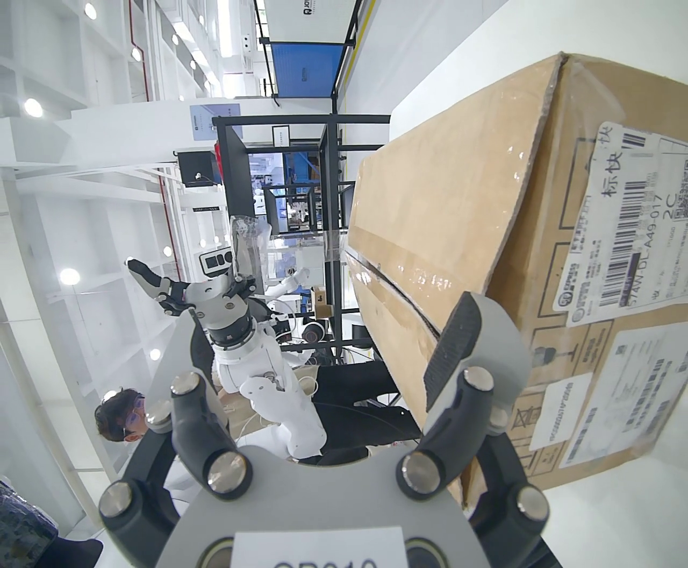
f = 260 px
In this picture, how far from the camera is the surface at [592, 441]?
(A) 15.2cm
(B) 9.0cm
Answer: A
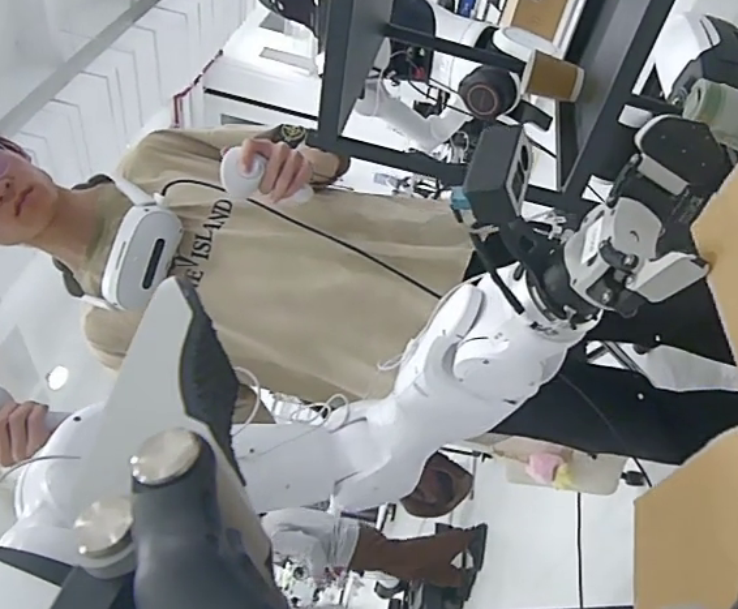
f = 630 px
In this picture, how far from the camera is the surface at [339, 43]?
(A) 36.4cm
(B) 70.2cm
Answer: B
